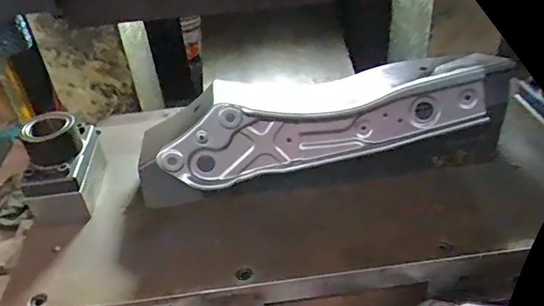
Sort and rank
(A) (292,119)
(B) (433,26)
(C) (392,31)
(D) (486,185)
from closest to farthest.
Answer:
(A) (292,119) → (D) (486,185) → (B) (433,26) → (C) (392,31)

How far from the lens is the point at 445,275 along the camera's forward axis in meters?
0.59

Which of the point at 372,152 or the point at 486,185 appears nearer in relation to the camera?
the point at 372,152

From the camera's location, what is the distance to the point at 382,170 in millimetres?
677

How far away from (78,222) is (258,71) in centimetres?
95.1

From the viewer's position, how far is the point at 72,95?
1.08m

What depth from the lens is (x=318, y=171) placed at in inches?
25.90

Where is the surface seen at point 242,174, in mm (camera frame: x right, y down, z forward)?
(-41, 30, 655)

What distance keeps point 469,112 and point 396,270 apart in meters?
0.24

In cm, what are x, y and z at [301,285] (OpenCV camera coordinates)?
(3.6, 15.9, 56.3)

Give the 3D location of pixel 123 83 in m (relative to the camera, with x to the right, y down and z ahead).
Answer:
(-0.337, -0.157, 1.064)

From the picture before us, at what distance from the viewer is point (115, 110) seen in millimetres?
1110

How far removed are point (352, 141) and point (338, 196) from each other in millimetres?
99

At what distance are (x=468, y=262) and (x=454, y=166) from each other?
16.9cm

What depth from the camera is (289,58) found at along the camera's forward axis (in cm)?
144.8

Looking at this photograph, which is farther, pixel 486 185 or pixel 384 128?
pixel 486 185

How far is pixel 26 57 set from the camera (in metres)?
1.15

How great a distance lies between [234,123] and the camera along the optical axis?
0.63m

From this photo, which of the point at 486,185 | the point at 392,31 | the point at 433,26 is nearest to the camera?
the point at 486,185

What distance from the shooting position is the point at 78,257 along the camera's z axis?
23.89 inches

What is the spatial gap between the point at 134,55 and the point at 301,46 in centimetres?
50.1

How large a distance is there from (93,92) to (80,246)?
0.54m
